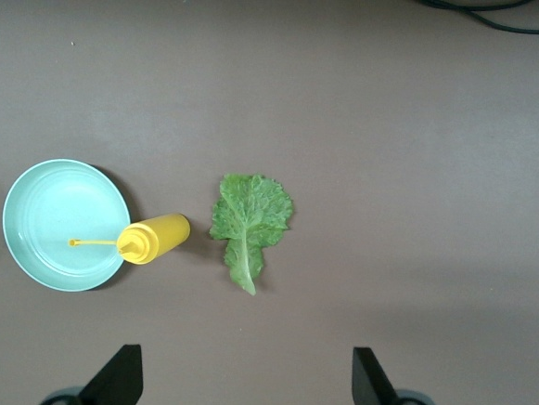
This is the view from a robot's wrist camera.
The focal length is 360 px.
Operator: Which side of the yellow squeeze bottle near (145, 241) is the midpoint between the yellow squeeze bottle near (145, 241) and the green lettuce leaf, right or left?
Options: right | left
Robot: right
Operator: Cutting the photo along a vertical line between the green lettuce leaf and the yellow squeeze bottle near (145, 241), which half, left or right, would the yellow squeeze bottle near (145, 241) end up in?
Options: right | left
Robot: left
